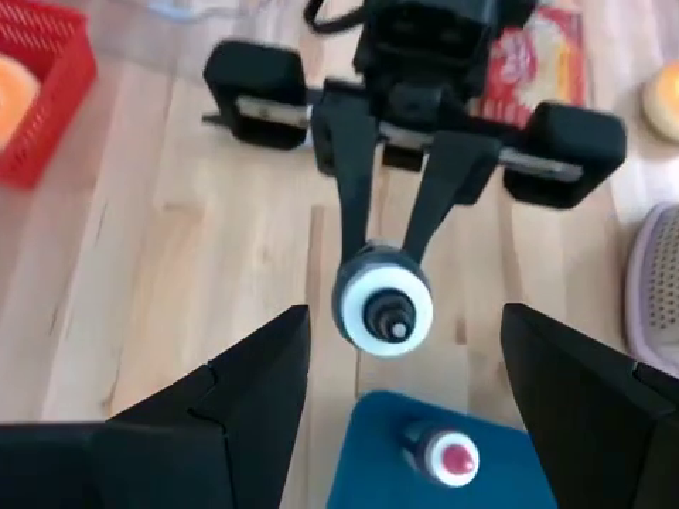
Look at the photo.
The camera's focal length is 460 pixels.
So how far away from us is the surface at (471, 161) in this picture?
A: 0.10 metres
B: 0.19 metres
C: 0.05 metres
B
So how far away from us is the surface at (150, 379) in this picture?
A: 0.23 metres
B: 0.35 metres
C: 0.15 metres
B
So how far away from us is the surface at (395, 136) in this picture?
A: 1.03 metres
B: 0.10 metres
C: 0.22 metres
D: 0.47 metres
C
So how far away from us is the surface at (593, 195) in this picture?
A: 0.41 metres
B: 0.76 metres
A
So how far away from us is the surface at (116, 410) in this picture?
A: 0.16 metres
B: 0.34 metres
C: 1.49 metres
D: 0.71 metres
B
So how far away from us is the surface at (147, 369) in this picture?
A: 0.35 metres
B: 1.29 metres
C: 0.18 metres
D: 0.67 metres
A
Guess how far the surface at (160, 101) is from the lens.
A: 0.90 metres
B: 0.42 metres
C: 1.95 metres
B
